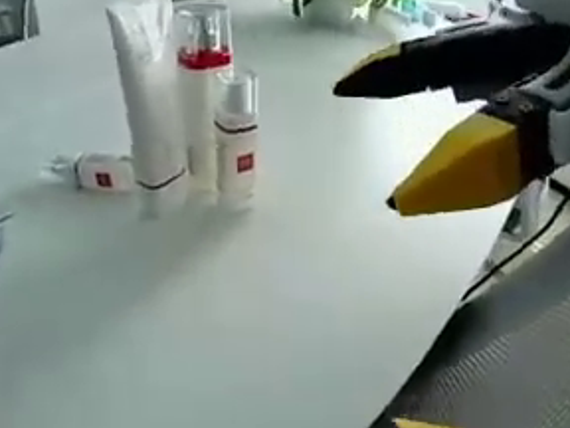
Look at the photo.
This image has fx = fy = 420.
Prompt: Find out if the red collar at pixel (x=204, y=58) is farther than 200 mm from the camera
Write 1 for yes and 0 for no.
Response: 1

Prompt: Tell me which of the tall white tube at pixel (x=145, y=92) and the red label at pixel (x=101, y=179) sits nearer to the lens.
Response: The tall white tube.

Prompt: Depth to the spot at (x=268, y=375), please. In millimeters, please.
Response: 238 mm.

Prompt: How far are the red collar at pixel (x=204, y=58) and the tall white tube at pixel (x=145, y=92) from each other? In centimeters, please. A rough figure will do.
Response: 6 cm.

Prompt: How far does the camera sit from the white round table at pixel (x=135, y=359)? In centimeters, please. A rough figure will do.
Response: 23 cm.

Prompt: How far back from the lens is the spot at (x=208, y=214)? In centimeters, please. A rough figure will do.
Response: 35 cm.

